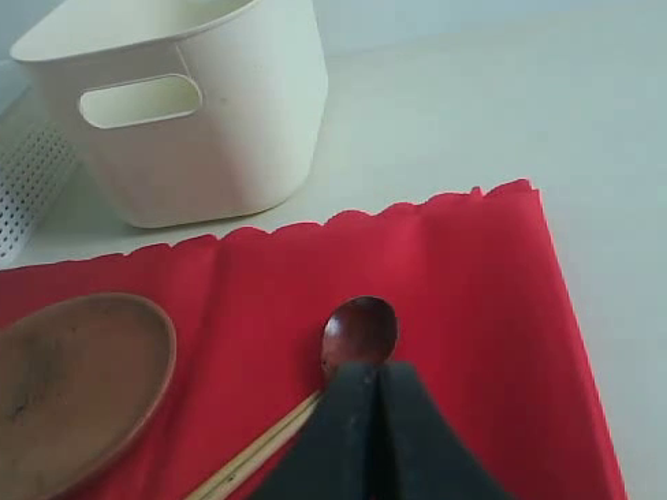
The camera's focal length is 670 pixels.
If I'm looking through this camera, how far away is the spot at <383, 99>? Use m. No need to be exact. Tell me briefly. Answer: Looking through the camera, the spot at <383, 99> is about 0.58 metres away.
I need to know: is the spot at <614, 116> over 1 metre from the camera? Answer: No
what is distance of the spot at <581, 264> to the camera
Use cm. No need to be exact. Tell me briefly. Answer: The distance from the camera to the spot at <581, 264> is 37 centimetres.
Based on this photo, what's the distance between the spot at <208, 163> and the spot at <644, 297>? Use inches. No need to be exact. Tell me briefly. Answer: As the crow flies, the spot at <208, 163> to the spot at <644, 297> is 11 inches.
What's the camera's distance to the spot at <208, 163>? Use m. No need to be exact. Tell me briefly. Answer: The spot at <208, 163> has a depth from the camera of 0.46 metres.
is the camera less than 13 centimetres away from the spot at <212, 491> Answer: No
